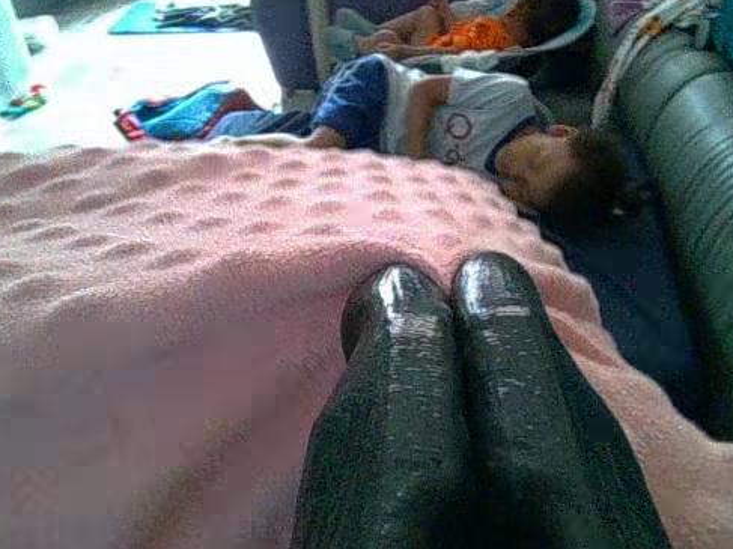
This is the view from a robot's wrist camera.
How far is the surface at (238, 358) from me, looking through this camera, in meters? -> 0.104 meters.
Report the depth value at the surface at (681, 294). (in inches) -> 33.0 inches.
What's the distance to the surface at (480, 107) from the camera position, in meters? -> 0.985 meters.
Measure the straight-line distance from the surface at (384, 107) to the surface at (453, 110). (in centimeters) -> 12.4 centimeters.
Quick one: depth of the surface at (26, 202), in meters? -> 0.177 meters.
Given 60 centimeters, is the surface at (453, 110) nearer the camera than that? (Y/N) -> N.
